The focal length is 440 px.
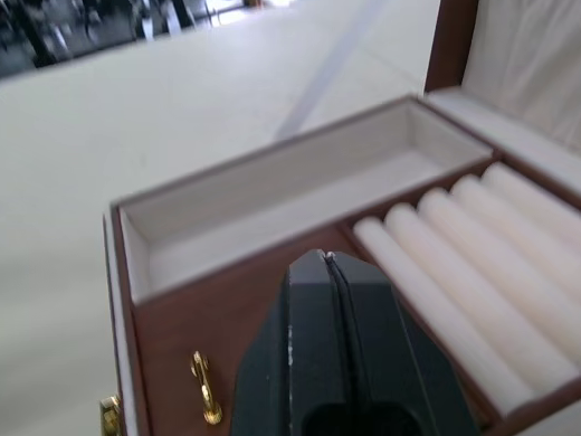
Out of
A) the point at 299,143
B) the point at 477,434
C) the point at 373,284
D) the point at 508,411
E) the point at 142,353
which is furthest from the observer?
the point at 299,143

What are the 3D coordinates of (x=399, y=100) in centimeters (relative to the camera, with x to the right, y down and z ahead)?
(5.5, -6.0, 22.3)

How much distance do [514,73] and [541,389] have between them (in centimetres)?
14.1

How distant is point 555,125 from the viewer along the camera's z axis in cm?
17.6

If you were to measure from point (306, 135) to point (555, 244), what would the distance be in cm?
11.6

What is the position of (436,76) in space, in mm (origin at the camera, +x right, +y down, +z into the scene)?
(75, -73, 225)

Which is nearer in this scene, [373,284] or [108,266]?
[373,284]

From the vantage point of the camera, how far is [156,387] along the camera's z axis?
0.12 m

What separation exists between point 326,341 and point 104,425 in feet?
0.31

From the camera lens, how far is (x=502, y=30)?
19.3 centimetres

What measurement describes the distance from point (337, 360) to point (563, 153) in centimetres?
16.2

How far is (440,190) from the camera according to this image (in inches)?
6.63

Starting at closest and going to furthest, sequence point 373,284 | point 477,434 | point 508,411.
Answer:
1. point 477,434
2. point 373,284
3. point 508,411

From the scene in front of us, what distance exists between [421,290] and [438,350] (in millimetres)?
72

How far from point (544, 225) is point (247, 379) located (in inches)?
5.09

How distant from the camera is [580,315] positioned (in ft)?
0.39

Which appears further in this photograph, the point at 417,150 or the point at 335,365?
the point at 417,150

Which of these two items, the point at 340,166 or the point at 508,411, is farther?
the point at 340,166

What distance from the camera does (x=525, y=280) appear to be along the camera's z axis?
0.433 feet

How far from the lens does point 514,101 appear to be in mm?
193

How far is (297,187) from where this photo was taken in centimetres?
21.9

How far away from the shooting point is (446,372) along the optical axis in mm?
62

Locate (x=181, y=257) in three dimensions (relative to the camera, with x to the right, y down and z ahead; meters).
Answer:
(-0.052, 0.019, 0.205)
